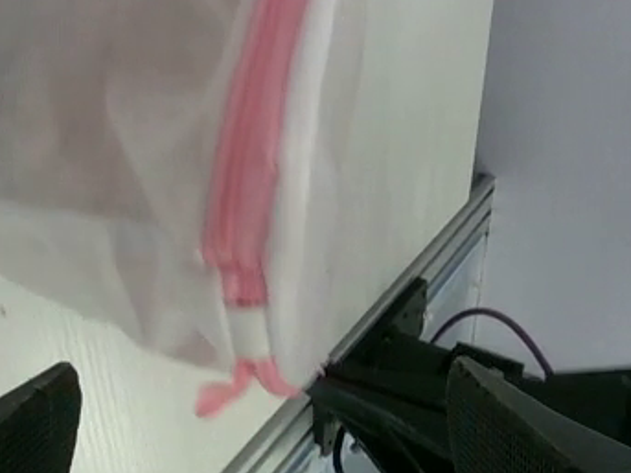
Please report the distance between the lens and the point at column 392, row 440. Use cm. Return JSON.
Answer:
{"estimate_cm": 28.5}
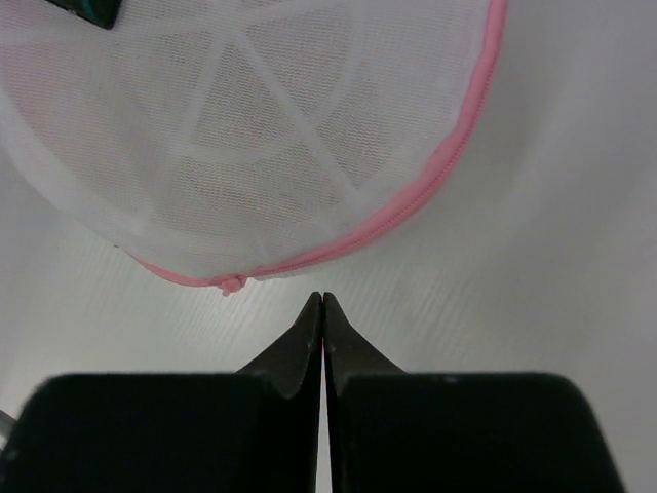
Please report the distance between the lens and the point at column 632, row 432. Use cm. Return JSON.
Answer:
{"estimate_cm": 22.0}
